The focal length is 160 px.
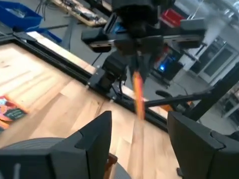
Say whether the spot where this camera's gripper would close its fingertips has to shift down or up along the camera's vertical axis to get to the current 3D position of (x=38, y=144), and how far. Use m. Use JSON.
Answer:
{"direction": "down", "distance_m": 0.098}

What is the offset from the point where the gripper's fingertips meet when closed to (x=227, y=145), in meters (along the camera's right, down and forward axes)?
(0.027, 0.002, -0.049)

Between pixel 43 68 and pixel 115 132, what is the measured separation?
1.091 feet

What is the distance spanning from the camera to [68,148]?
0.061 meters

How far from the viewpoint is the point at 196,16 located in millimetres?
4339

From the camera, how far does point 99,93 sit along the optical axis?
62.4 cm

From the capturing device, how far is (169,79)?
4.180 meters

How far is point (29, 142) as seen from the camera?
0.342m

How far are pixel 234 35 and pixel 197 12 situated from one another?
4.028 feet

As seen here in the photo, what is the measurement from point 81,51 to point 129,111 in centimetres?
267.8

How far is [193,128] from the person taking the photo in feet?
0.246

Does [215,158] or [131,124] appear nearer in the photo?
[215,158]

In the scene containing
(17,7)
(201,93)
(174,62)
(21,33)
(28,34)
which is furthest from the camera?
(174,62)

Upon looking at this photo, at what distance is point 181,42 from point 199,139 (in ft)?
0.689

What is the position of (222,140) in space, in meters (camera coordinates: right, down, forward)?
(0.042, 0.021, 0.063)

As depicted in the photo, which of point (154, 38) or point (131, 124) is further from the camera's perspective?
point (131, 124)

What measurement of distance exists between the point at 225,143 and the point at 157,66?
426.9 cm

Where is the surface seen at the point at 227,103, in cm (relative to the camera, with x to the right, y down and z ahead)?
(330.5, 43.2, 475.0)

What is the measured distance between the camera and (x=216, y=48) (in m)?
4.498

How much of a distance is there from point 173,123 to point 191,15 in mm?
5088

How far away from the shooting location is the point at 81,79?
2.054 feet

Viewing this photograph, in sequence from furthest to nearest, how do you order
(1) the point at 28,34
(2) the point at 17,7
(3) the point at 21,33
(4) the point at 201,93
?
(2) the point at 17,7
(1) the point at 28,34
(3) the point at 21,33
(4) the point at 201,93

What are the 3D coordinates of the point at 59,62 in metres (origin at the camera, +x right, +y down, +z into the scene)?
(-0.229, -0.102, 0.627)

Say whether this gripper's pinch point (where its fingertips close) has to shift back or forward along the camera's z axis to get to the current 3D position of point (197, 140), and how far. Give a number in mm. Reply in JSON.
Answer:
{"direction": "back", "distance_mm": 41}

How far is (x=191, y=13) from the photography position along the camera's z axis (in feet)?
14.138

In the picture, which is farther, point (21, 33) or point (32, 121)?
point (21, 33)

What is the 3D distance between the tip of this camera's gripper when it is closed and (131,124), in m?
0.494
